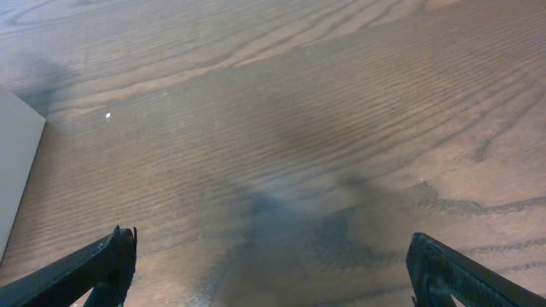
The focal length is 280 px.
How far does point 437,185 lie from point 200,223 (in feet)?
0.57

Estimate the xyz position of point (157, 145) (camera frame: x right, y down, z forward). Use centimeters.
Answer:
(-10.2, -0.6, 25.0)

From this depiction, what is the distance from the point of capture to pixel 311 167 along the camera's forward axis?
0.720 feet

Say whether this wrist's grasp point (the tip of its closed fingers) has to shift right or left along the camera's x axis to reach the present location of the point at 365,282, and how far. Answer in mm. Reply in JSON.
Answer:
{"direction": "right", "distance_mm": 60}

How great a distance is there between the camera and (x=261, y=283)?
179mm

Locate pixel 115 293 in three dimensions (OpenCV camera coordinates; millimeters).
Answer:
(-48, 44, 85)

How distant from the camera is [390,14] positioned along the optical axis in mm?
309

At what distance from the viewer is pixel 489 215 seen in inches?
7.25

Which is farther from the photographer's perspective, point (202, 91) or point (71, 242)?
point (202, 91)

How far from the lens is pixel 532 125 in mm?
216

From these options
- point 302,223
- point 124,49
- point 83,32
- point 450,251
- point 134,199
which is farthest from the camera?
point 83,32

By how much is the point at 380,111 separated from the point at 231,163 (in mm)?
136

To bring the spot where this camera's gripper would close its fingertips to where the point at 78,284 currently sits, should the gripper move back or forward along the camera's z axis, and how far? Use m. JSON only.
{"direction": "back", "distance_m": 0.026}

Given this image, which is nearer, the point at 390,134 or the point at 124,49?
the point at 390,134

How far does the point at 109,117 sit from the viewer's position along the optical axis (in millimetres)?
276

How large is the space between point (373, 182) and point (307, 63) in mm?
142

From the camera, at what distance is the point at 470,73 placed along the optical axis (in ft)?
0.82

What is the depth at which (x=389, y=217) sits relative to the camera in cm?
19.2

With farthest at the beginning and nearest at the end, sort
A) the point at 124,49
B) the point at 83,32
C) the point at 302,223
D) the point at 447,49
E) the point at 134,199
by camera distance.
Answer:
1. the point at 83,32
2. the point at 124,49
3. the point at 447,49
4. the point at 134,199
5. the point at 302,223

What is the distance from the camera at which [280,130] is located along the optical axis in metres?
0.24

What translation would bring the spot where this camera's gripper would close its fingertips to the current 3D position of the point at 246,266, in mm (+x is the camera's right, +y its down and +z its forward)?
(-16, 42, 91)

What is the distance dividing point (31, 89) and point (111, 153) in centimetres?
16.1

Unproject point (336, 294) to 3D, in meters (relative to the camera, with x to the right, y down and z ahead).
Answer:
(0.041, 0.088, 0.171)

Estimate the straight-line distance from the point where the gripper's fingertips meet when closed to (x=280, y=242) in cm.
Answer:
10.1

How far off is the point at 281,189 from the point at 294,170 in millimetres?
20

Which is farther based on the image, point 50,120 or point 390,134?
point 50,120

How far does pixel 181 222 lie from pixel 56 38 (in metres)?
0.34
